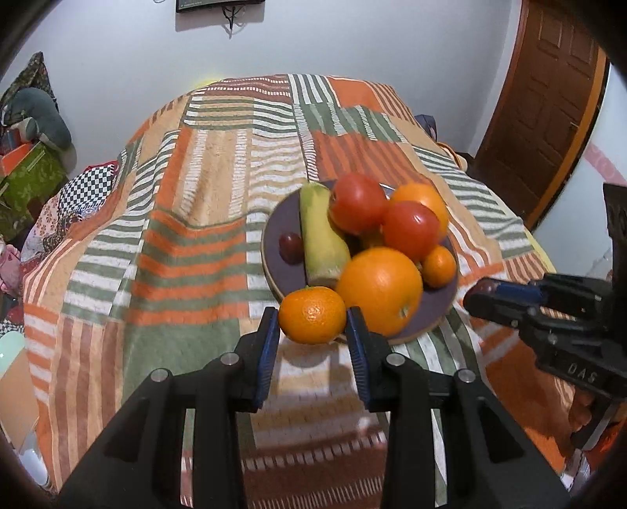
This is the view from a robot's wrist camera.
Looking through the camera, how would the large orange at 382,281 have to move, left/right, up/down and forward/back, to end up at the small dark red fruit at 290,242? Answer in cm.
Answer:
6cm left, 3cm up, 6cm forward.
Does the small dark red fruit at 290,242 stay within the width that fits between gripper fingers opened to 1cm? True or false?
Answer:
False.
